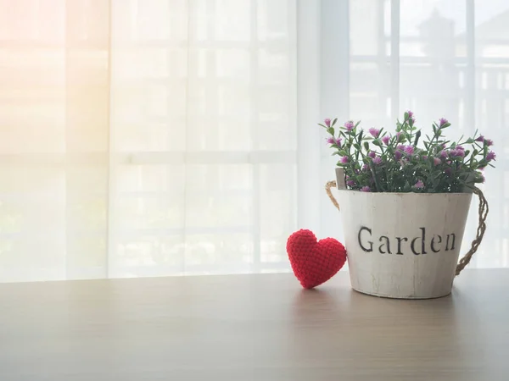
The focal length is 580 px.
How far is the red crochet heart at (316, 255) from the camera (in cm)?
80.6
